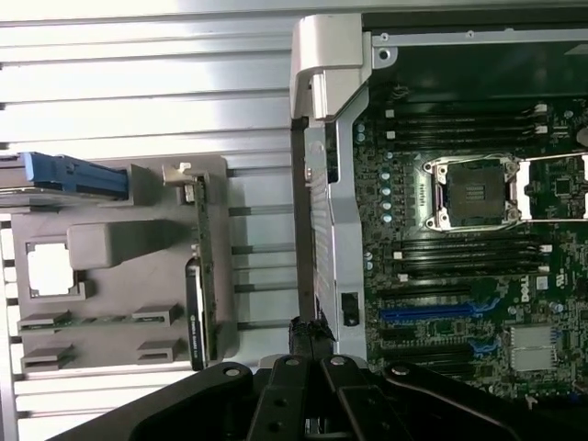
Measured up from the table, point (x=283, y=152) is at 0.0 centimeters.
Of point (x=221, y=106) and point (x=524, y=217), point (x=221, y=106) is lower.
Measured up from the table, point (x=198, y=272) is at 8.0 centimeters.
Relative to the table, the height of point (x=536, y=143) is 2.0 centimeters.
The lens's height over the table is 37.2 centimeters.
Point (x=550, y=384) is 1.8 centimeters above the table.
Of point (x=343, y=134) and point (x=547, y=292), point (x=547, y=292) is lower.
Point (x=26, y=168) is 16.4 centimeters above the table.
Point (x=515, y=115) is 2.3 centimeters above the table.
